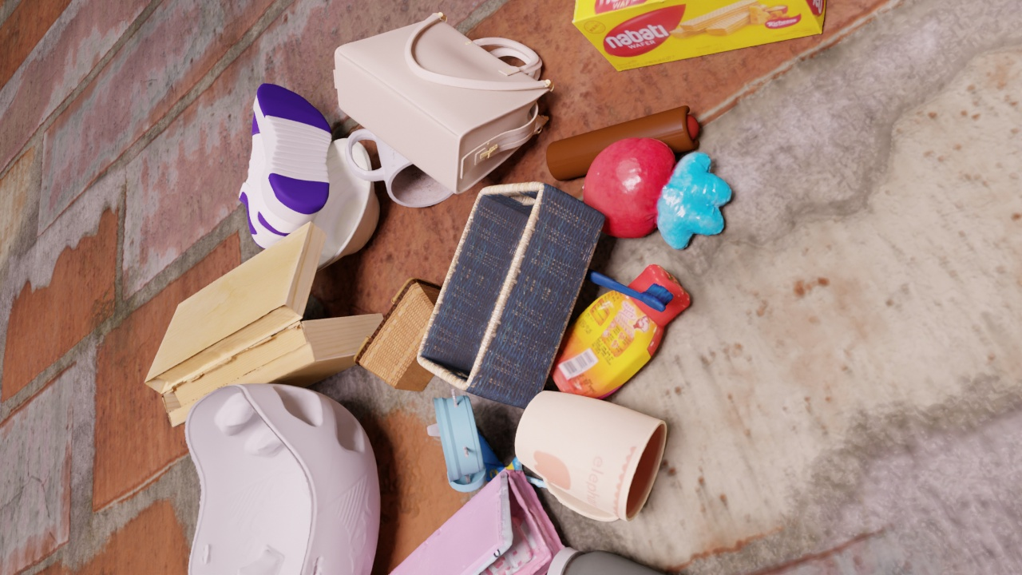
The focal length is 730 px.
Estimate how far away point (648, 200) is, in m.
0.61
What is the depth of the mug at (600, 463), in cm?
59.8
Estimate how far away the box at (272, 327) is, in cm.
82.8
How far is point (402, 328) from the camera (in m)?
0.74
